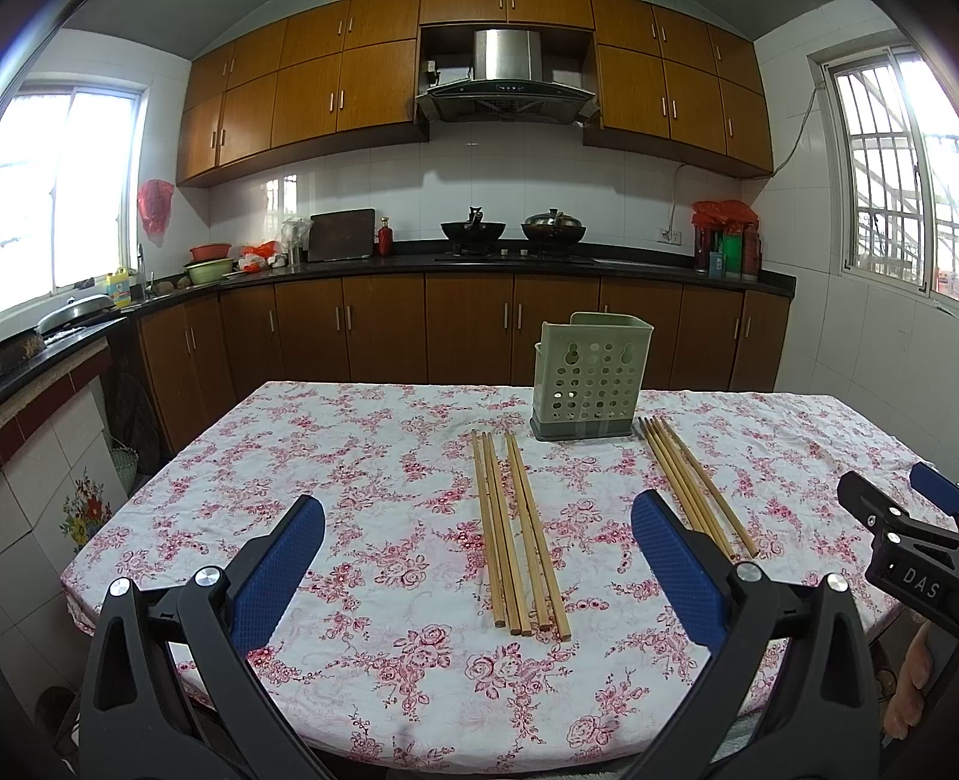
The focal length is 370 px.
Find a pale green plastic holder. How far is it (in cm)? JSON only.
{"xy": [591, 361], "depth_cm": 40.4}
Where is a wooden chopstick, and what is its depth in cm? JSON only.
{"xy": [510, 440], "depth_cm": 43.4}
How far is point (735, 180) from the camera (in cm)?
170.6
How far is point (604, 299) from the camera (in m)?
1.530
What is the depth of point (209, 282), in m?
1.683
